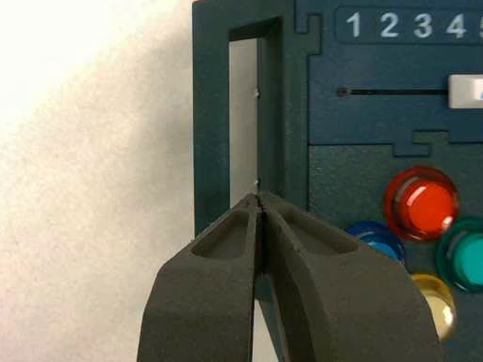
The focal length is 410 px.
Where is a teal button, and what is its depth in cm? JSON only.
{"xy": [479, 253], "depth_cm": 16.6}
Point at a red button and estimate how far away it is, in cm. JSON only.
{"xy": [421, 200], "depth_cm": 16.4}
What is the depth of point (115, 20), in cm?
24.0
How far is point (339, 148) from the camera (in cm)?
16.9
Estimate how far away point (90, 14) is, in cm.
23.9
